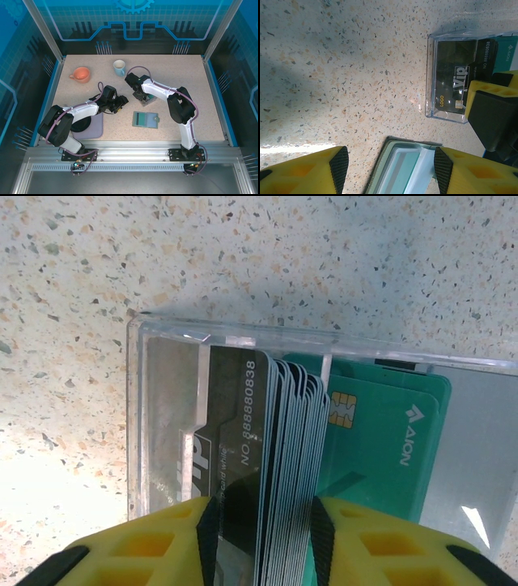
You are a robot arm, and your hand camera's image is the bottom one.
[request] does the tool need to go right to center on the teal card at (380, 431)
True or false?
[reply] true
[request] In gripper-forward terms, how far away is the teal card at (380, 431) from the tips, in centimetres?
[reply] approximately 1.1 centimetres
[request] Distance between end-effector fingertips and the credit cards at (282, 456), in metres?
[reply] approximately 0.022 metres
